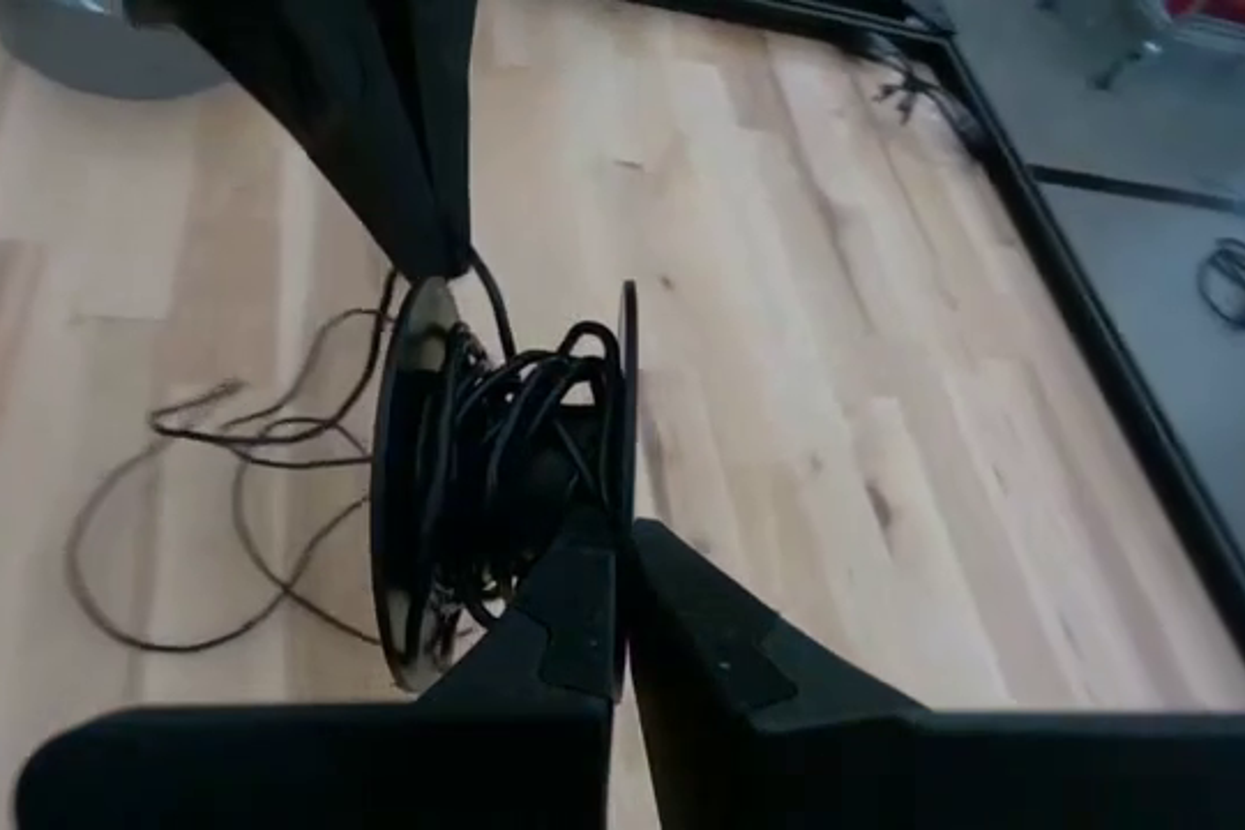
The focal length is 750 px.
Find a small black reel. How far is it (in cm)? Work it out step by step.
Location: (503, 436)
Endpoints: (371, 484), (632, 490)
Size in the image = √((632 − 371)² + (490 − 484)²) = 261 px
Real size ≈ 3.7 cm
Distance = focal length × real size / size in the image = 750 × 3.7 / 261 = 10.6 cm
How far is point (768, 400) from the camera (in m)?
0.419
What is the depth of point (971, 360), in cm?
48.5
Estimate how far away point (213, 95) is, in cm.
40.9
